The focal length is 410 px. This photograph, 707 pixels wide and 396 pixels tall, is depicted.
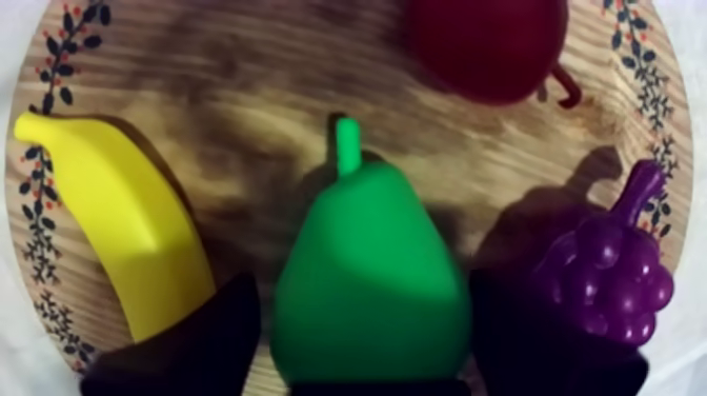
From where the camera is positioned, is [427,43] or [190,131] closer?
[427,43]

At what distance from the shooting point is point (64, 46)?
4.74 inches

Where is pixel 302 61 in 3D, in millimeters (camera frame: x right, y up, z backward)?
(-18, 49, -137)

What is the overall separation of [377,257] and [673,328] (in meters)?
0.223

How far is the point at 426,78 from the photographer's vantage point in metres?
0.142

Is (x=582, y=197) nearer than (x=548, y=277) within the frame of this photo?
No

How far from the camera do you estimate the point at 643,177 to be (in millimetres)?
114

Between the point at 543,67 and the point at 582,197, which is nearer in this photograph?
the point at 543,67

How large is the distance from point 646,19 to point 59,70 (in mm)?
242

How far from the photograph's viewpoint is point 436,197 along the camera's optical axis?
0.154m

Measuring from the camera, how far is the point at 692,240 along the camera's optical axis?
17.2 centimetres

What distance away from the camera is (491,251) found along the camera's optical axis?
0.162m

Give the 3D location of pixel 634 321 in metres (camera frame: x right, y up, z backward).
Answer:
(0.093, -0.040, -0.106)

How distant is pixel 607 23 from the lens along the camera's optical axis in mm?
129

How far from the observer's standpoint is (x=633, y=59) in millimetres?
133

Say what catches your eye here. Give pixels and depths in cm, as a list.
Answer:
- small red fruit (490, 48): 10.4 cm

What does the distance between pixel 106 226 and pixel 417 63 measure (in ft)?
0.398

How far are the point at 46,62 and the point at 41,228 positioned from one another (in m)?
0.072
